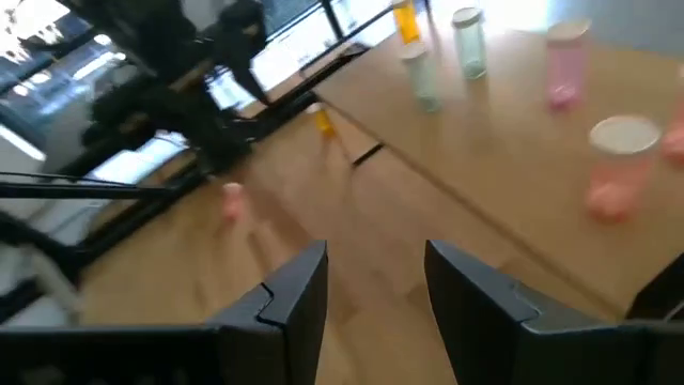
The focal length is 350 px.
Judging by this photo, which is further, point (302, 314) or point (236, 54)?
point (236, 54)

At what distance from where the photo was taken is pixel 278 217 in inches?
21.44

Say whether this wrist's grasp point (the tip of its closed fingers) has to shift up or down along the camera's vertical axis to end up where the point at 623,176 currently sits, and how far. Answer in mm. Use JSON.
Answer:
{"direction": "up", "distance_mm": 27}

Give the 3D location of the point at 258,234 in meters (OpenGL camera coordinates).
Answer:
(-0.141, -0.064, -0.536)

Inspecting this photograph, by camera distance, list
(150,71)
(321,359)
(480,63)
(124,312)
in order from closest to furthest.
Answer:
(150,71) < (480,63) < (321,359) < (124,312)

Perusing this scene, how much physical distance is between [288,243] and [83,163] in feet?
2.38

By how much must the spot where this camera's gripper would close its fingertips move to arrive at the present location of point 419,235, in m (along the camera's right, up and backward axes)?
(0.076, -0.034, -0.318)

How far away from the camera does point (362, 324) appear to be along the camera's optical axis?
0.38 m

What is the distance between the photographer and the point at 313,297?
0.08 meters

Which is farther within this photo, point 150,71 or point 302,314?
point 150,71

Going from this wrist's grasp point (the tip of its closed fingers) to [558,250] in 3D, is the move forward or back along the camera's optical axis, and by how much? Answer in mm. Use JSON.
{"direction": "forward", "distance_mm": 98}

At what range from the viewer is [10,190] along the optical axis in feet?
1.78

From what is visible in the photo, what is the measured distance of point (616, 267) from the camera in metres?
0.19

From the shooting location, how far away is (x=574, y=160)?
243mm

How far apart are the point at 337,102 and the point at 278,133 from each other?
323 millimetres

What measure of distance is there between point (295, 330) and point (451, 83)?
1.101 feet

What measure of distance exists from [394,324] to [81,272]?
63.1 cm

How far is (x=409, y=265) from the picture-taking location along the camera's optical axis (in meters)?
0.41

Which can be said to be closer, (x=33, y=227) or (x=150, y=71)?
(x=150, y=71)

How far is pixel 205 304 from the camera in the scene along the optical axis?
1.594ft

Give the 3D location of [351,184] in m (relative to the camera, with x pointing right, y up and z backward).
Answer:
(0.003, 0.013, -0.531)

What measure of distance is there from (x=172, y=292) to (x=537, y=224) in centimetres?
51.2

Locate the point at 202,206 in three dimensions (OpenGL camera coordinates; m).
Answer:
(-0.272, -0.026, -0.641)

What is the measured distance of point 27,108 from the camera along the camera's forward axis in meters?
2.29

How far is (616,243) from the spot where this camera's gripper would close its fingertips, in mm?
169

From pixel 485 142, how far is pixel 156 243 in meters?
0.59

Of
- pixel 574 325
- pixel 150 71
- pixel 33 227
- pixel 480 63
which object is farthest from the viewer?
pixel 33 227
